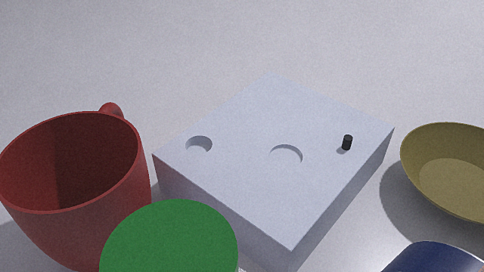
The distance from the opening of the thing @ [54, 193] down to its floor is 77 mm.
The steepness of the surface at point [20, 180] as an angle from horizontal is 88 deg.
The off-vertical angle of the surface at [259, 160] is 90 deg.
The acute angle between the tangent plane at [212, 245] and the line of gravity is 90 deg.
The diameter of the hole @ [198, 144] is 21 mm.
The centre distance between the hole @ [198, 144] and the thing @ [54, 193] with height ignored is 87 mm.
